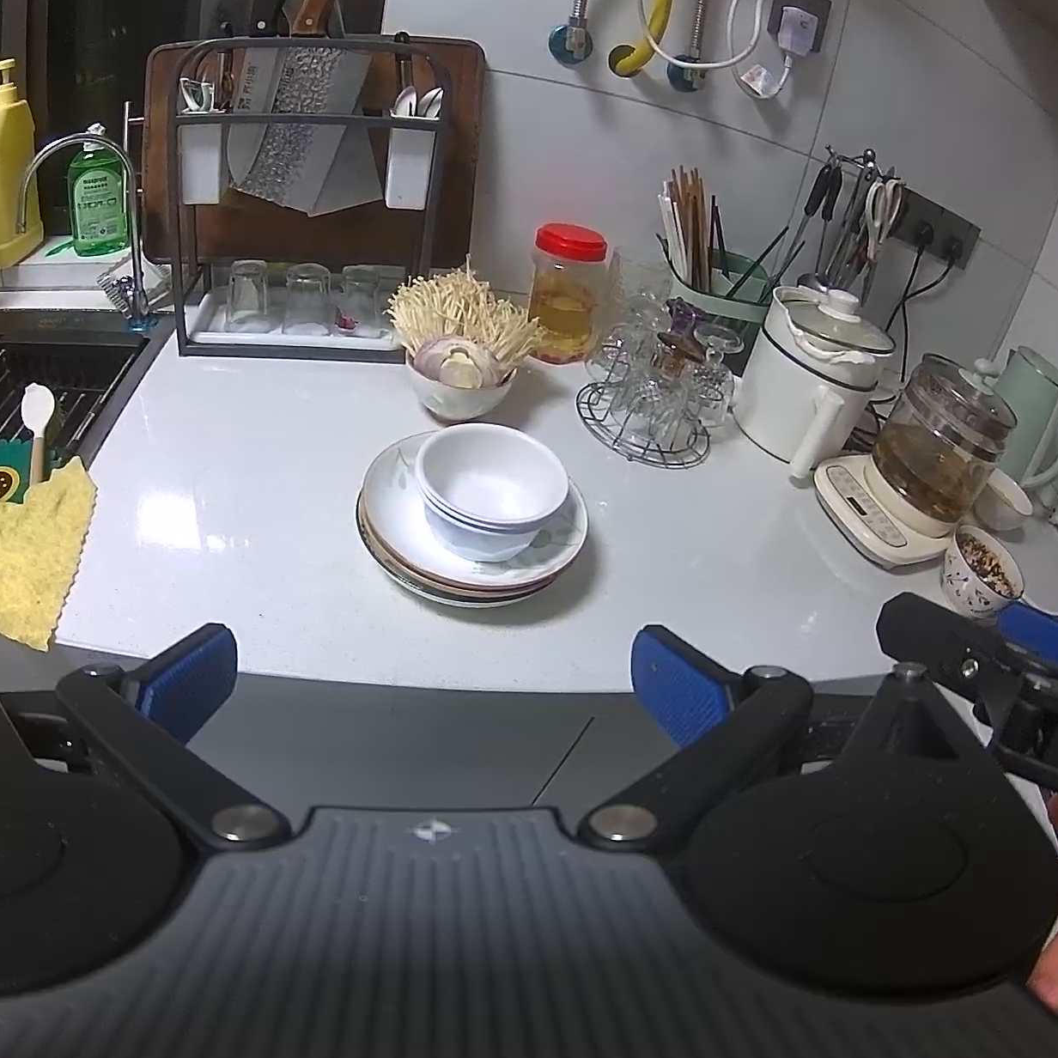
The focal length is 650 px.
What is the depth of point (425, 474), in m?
0.519
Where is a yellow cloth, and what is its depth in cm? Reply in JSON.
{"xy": [0, 561], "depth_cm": 45.7}
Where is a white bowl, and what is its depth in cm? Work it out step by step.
Position in the image: (487, 476)
Endpoints: (422, 445), (558, 509)
Size in pixels = √((558 − 422)² + (509 − 445)²) = 150 px
Real size ≈ 12.1 cm
Distance from the camera = focal length × real size / size in pixels = 650 × 12.1 / 150 = 52.4 cm
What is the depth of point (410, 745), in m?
0.487
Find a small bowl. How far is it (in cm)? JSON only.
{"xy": [969, 592], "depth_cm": 53.3}
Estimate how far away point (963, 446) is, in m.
0.541
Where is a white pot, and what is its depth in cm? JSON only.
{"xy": [806, 391], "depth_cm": 67.6}
